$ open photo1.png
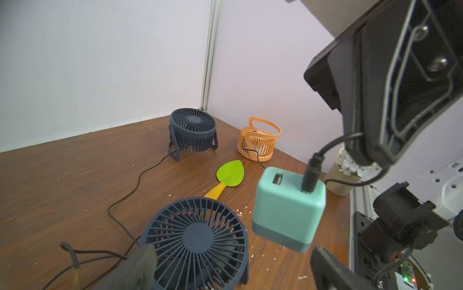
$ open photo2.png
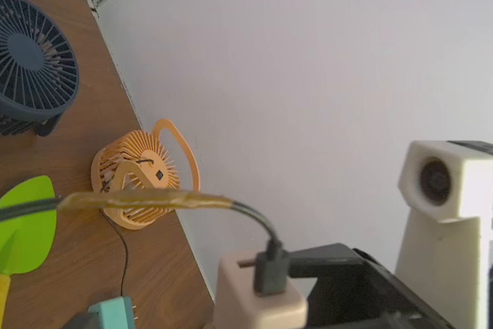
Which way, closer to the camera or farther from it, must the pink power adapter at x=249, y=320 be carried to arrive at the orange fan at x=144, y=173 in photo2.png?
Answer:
Farther.
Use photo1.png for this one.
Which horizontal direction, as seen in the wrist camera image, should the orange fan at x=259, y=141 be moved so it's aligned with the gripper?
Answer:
Left.
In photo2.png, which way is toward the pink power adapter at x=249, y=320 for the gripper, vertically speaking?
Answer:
Down.
